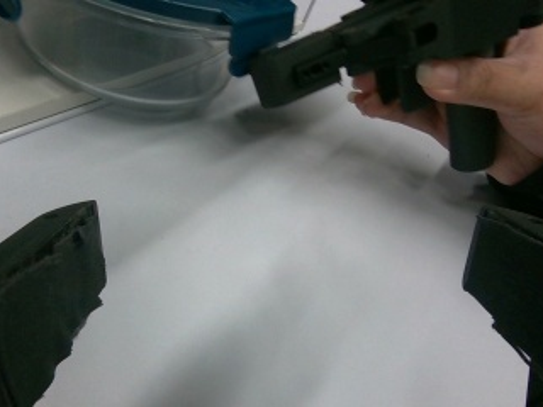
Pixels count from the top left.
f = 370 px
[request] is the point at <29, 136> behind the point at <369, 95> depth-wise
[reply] No
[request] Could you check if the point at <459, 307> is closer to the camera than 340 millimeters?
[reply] Yes
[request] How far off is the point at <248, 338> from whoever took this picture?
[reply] 155 millimeters
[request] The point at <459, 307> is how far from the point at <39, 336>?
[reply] 216 millimeters
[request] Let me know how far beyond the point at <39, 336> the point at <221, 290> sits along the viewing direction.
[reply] 105 millimeters
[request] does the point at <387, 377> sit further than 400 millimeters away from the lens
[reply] No
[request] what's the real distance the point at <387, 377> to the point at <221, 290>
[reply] 85 millimeters
